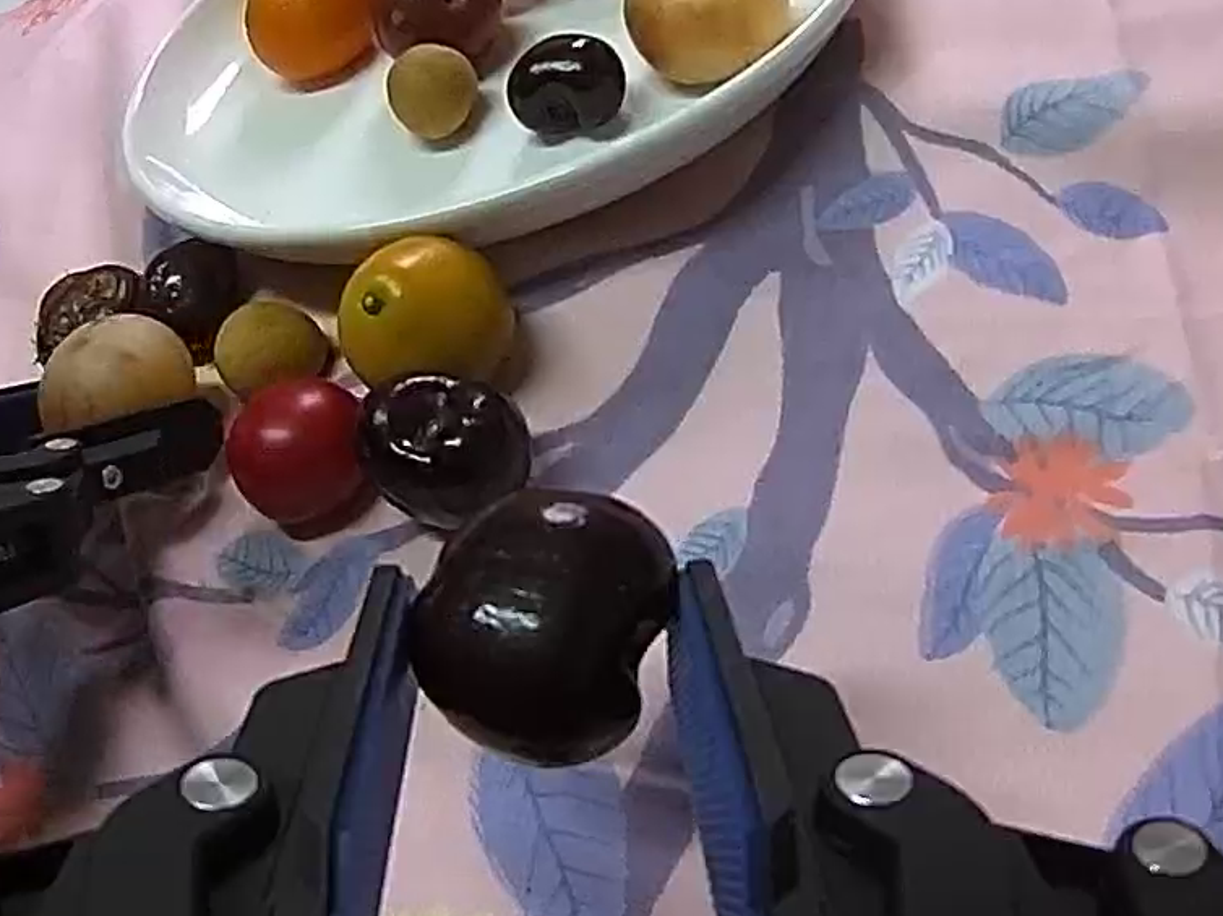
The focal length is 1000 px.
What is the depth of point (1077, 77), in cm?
22.4
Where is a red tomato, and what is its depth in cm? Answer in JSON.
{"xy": [287, 443], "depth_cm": 20.2}
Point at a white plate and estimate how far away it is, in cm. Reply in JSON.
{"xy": [260, 164], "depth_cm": 31.4}
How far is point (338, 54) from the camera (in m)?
0.325
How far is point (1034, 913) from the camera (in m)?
0.063
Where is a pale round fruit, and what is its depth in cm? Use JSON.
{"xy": [703, 4], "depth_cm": 24.9}
